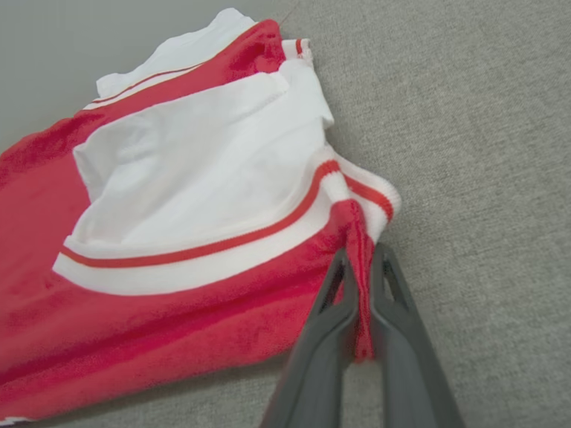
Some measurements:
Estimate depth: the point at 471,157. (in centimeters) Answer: About 12.4 centimeters.
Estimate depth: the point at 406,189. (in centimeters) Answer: About 13.0 centimeters.
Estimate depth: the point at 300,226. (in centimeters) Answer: About 13.4 centimeters.
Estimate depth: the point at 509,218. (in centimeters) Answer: About 10.6 centimeters.
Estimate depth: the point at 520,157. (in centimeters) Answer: About 11.4 centimeters.
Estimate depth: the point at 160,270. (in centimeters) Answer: About 15.9 centimeters.
